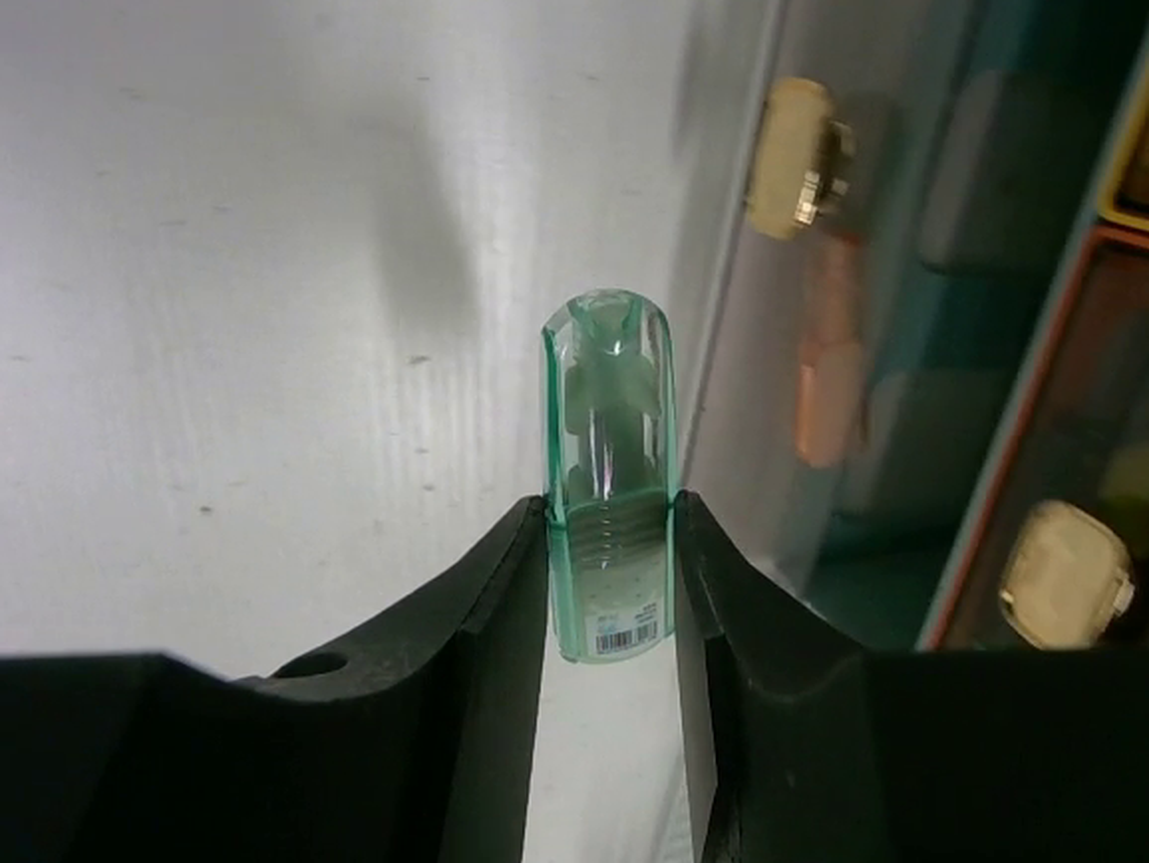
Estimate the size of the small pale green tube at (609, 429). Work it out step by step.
Real size ≈ 7.0 cm
Endpoints: (606, 291), (615, 660)
Size in the image = √((615 - 606)² + (660 - 291)²) = 369 px
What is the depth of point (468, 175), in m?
0.210
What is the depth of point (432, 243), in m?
0.214
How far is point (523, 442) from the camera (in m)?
0.254
